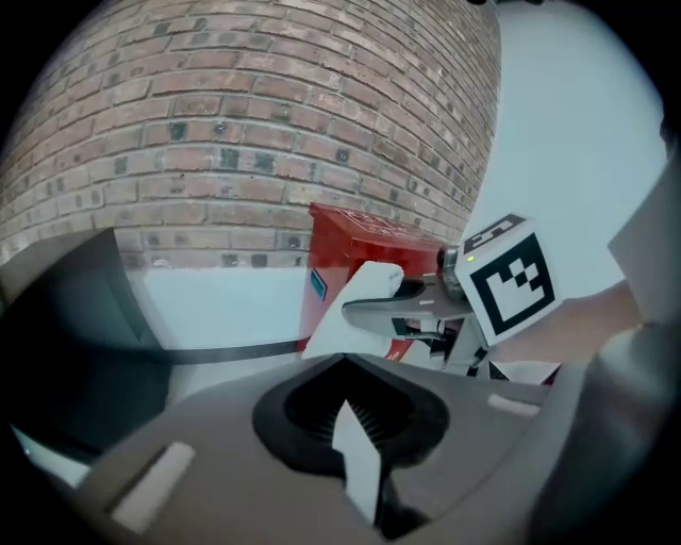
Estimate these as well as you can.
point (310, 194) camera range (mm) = 378
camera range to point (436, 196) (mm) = 554
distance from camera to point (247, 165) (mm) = 283
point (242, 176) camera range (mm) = 290
